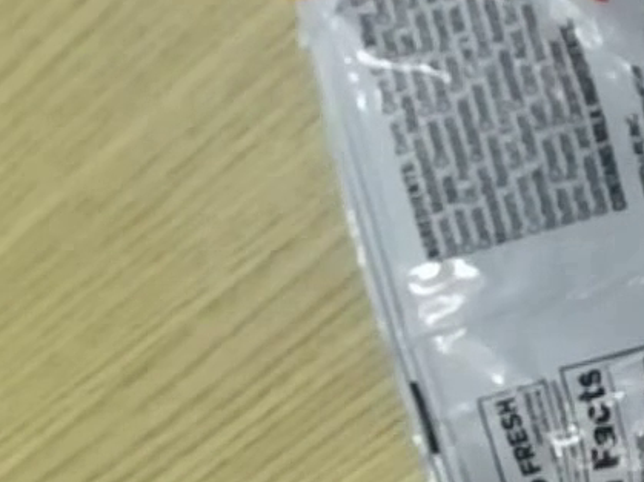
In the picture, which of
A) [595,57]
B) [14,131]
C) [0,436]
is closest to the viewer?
[595,57]

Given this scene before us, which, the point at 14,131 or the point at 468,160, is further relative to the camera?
the point at 14,131

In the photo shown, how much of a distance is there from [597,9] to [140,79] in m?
0.097

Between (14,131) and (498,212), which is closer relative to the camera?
(498,212)

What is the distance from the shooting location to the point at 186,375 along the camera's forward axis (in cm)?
24.7

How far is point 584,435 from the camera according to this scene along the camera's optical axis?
0.541 ft

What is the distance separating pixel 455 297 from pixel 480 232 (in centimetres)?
1.0

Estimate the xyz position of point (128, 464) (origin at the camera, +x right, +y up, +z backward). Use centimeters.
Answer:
(-4.2, -5.0, -26.0)

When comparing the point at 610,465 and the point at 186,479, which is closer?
the point at 610,465

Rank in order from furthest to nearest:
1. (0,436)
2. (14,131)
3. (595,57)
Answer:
(0,436)
(14,131)
(595,57)

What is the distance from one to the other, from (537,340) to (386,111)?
40 mm

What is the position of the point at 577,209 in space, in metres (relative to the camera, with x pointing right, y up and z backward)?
(0.037, 0.005, -0.161)

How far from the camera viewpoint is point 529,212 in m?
0.163

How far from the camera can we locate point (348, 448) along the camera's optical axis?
0.243 m

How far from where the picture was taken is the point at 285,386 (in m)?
0.241

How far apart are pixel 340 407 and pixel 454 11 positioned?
104 millimetres

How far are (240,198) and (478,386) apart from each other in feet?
0.251

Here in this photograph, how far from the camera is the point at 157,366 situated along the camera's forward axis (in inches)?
9.75

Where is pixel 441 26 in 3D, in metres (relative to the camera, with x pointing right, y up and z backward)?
(0.017, 0.030, -0.163)

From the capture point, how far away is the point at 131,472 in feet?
0.855

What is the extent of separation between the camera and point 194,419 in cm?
25.0

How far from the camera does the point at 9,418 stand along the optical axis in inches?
10.37
